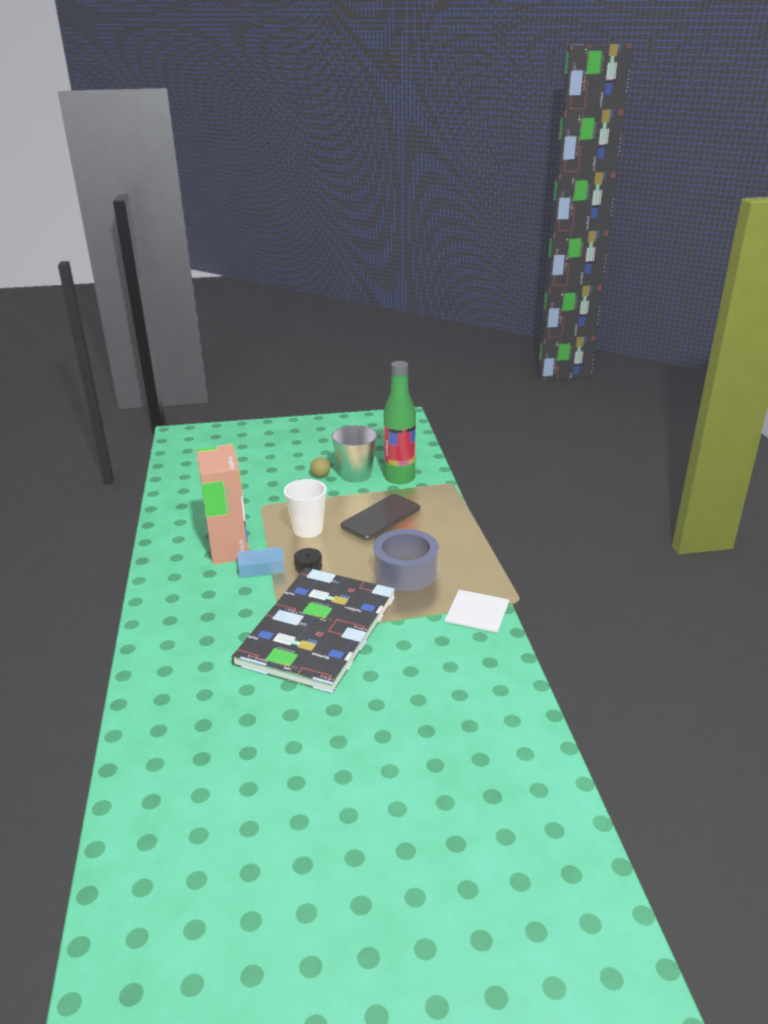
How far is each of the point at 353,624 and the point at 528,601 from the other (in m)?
1.430

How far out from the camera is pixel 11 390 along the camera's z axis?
13.101ft

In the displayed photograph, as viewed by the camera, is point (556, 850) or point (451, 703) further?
point (451, 703)

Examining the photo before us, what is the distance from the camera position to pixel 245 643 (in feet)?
3.885

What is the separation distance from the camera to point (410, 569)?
1291 millimetres

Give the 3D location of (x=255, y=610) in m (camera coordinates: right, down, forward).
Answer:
(-0.195, 0.150, 1.279)

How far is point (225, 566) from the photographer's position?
4.524 feet

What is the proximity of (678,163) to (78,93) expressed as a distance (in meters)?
2.536

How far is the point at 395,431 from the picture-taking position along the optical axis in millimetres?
1547

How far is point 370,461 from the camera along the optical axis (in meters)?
1.597

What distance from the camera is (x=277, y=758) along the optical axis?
103.0 cm

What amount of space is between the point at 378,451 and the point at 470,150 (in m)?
3.105

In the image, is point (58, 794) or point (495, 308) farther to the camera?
point (495, 308)

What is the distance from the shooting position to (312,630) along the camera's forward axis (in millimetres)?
1207

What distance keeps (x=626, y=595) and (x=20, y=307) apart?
4.132 meters

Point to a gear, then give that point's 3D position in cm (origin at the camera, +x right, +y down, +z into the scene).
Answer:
[307,559], at (-12.3, 7.6, 134.8)

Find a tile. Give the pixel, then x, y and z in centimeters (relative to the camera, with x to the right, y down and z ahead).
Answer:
(477, 611), at (14.0, 14.9, 126.1)

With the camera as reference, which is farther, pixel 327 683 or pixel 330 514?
pixel 330 514

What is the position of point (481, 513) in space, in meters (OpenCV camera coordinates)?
(0.347, 0.005, 2.995)
